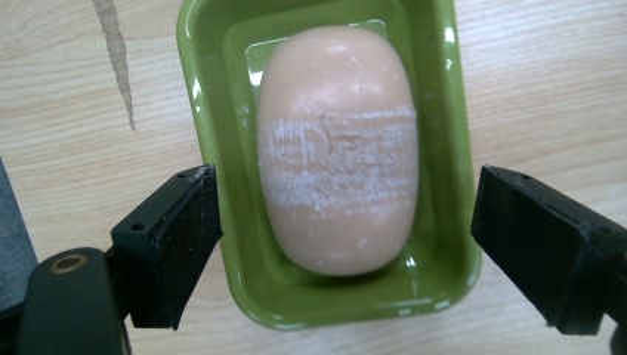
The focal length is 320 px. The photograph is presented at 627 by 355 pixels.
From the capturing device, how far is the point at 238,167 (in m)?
0.125

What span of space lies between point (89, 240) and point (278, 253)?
0.101 meters

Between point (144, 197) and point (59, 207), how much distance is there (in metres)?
0.045

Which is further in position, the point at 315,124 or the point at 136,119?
the point at 136,119

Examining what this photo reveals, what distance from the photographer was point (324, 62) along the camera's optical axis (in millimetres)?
107

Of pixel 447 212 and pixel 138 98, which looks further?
pixel 138 98

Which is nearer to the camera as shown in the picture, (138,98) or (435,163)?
(435,163)

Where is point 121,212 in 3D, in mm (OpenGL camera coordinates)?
(-94, -17, -157)

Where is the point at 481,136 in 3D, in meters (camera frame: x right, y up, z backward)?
(0.074, 0.018, -0.141)

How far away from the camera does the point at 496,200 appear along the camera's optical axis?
0.087 m

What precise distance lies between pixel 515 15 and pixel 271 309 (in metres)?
0.155

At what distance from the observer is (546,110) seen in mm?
138

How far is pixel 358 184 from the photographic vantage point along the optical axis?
109mm

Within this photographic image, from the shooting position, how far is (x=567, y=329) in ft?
0.222

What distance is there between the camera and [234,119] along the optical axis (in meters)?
0.126

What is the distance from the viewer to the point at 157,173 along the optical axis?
0.153 m

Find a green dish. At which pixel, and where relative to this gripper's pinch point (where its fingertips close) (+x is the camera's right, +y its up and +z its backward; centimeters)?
(215, 111), offset (-4.5, 3.1, 0.0)

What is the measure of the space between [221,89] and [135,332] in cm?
13.4
